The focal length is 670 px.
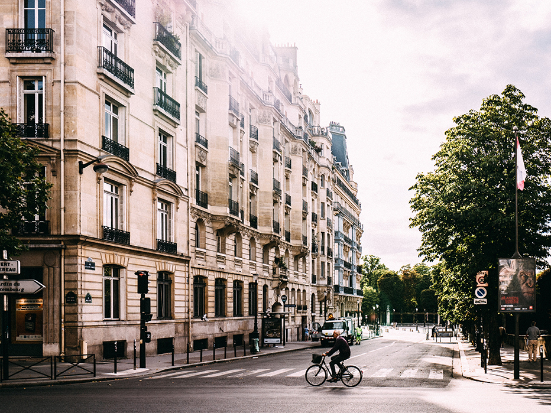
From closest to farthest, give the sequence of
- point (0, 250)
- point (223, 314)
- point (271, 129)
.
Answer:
1. point (0, 250)
2. point (223, 314)
3. point (271, 129)

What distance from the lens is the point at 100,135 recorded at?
96.1ft

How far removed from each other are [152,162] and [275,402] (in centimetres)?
2108

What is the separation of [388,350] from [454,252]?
53.9 feet

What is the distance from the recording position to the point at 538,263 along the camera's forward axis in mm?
30012

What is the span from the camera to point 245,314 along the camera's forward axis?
4845 centimetres

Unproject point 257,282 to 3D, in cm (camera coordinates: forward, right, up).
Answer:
(4862, -132, -553)

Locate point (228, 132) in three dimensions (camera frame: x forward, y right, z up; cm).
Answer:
(4404, -311, 489)

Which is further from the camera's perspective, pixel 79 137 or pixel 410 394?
pixel 79 137

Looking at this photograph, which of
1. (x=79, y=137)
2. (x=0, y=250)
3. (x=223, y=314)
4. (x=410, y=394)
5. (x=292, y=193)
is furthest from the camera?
(x=292, y=193)

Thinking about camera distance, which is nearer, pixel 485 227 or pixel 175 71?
pixel 485 227

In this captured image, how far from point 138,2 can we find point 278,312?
2444cm

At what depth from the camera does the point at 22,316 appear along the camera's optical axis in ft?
88.5

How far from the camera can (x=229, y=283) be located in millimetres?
45321

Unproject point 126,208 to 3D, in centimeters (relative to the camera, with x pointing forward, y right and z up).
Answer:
(3157, -707, -8)

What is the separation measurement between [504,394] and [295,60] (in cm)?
5933

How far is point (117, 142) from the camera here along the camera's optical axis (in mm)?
31319

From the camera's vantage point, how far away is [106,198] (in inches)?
1187

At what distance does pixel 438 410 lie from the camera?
14363mm

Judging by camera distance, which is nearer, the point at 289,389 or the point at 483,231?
the point at 289,389

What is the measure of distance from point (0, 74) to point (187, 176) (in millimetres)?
14121

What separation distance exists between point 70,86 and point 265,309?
2929cm

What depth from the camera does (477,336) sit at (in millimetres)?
38778
